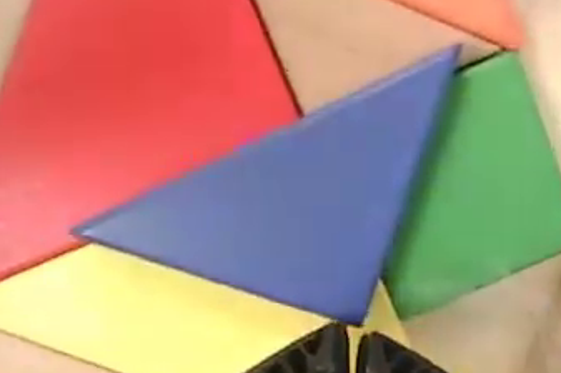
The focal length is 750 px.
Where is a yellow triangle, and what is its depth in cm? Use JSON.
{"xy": [143, 323], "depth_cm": 13.7}
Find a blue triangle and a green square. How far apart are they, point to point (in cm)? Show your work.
Blue triangle: at (295, 198), depth: about 12.8 cm
Green square: at (483, 188), depth: about 13.2 cm
Difference across the image: about 3.2 cm
Depth difference = 13.2 - 12.8 = 0.4 cm
Straight-line distance = sqrt(difference across the image^2 + depth difference^2) = sqrt(3.2^2 + 0.4^2) = 3.2 cm
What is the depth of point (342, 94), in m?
0.132
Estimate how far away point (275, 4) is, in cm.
12.9
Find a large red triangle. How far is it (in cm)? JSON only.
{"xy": [110, 82], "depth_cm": 13.0}
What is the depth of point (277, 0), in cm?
12.9
